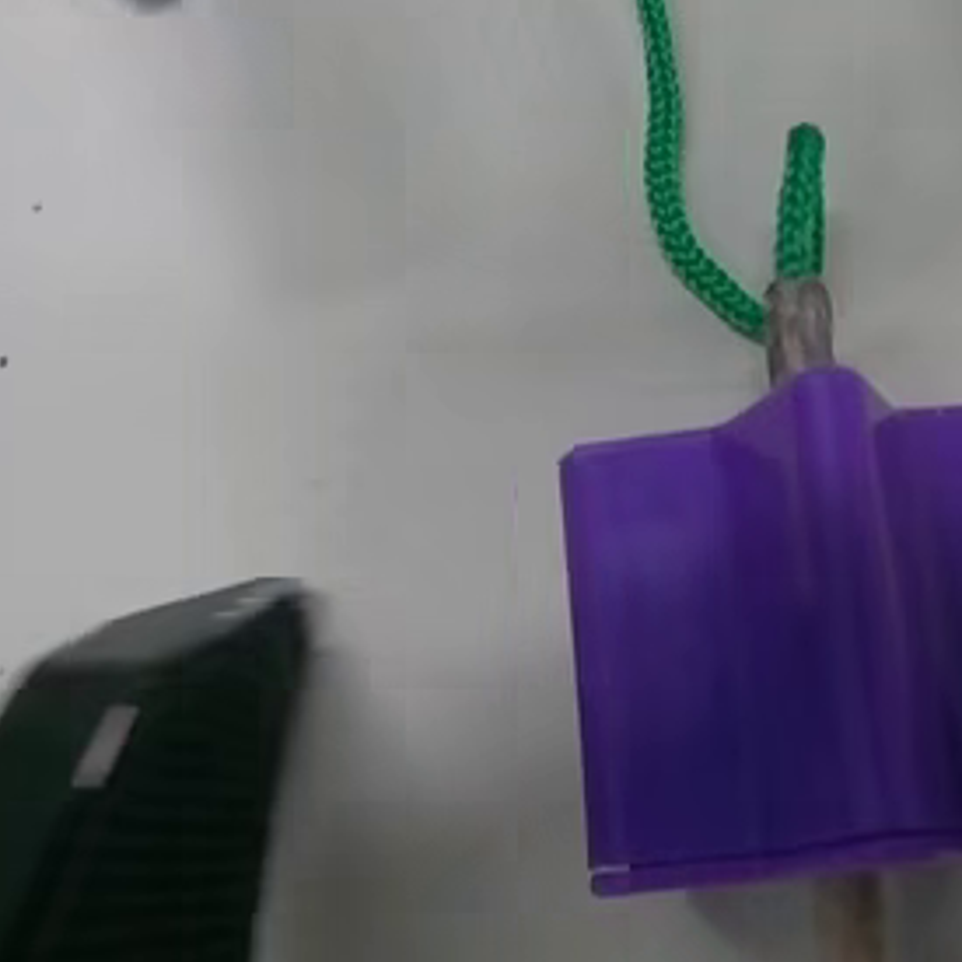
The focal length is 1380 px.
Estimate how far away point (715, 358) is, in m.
0.112
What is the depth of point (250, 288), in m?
0.115
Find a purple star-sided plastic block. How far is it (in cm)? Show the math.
Pixel: (834, 652)
Edge pixels: (804, 377), (863, 870)
Apparent size = sqrt((863 - 804)**2 + (870 - 377)**2) = 497 px
Real size ~ 3.0 cm
Distance = focal length * real size / apparent size = 1380 * 3.0 / 497 = 8.3 cm
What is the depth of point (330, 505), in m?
0.110
